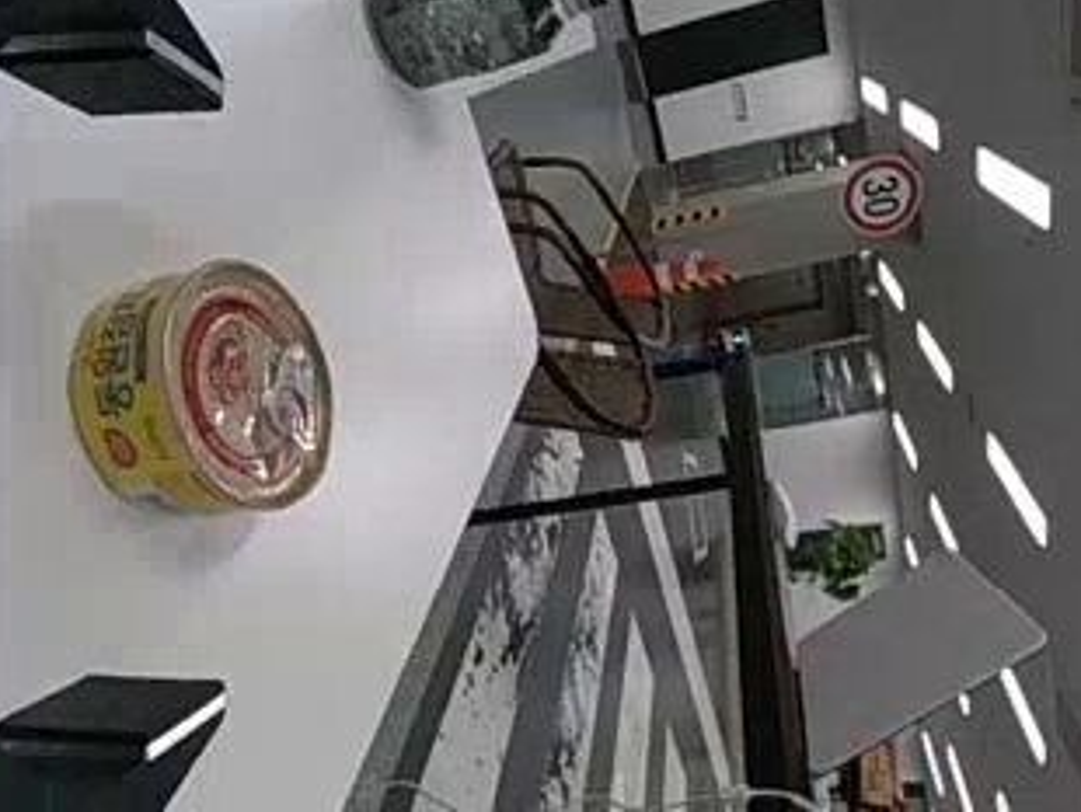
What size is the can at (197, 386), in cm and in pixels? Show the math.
Actual size ≈ 8.0 cm
Endpoints: (71, 386), (329, 386)
Size in pixels = 329 - 71 = 258 px
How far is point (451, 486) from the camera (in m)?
0.42
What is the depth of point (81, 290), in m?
0.21
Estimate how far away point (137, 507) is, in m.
0.21
